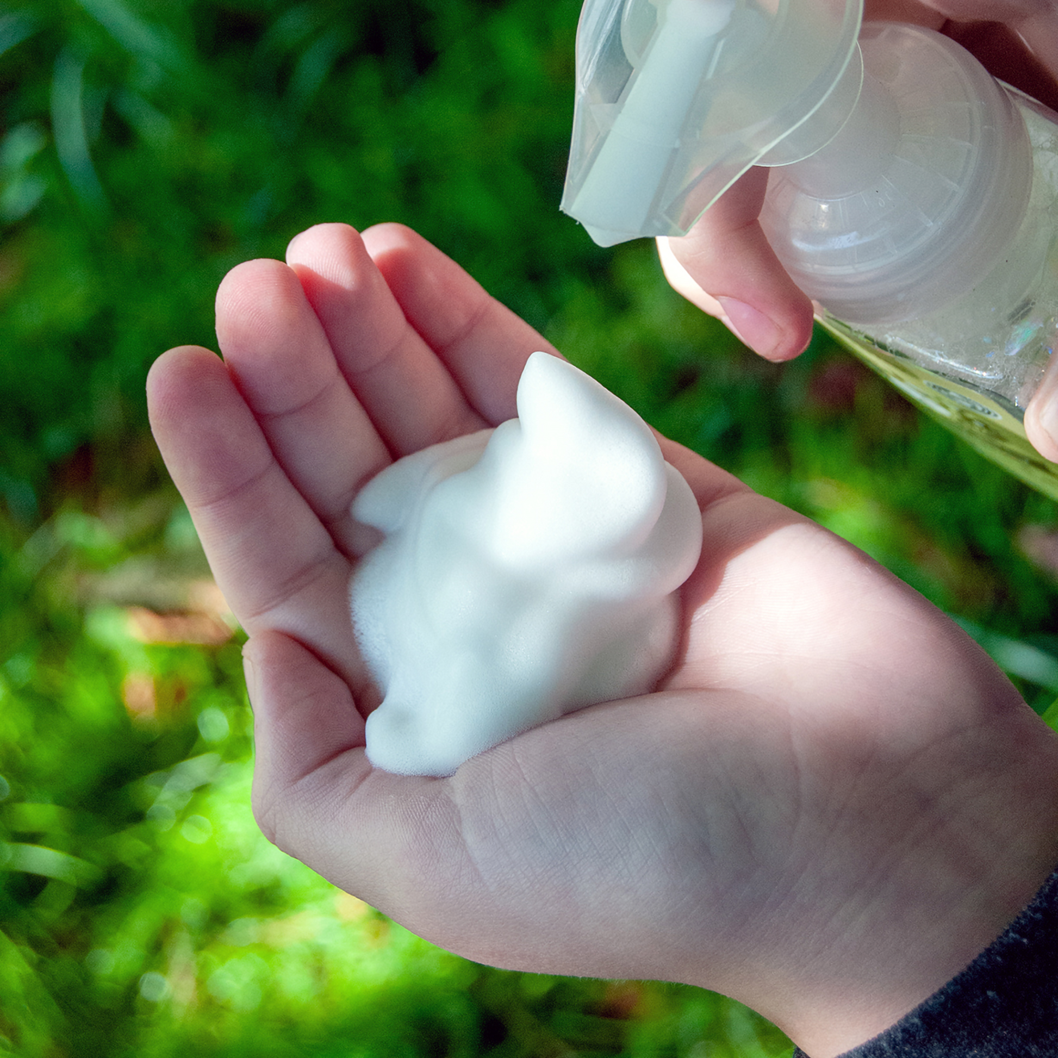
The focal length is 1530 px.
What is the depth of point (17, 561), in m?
0.335
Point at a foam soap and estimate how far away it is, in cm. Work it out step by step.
Position in the image: (518, 571)
Endpoints: (375, 765), (636, 416)
Span in pixels = √((636 - 375)² + (765 - 416)²) = 436 px
Physical span ≈ 6.8 cm
Distance = focal length · physical span / span in pixels = 1530 · 6.8 / 436 = 23.9 cm
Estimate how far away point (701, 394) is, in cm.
32.7
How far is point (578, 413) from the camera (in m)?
0.231
